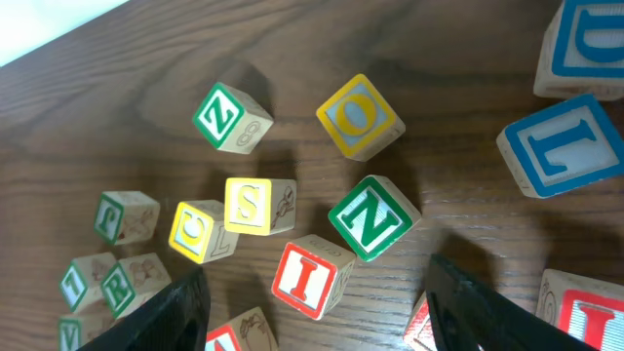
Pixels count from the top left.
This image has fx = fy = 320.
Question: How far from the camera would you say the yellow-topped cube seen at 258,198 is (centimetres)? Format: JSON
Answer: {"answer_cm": 17.0}

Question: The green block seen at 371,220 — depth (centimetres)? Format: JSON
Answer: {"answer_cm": 14.2}

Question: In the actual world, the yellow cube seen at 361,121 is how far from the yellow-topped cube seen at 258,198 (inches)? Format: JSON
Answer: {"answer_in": 2.7}

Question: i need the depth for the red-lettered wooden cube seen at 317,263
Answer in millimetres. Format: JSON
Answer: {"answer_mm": 153}

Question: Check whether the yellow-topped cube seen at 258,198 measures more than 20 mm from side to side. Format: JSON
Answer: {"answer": true}

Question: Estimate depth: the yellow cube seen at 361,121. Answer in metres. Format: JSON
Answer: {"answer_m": 0.147}

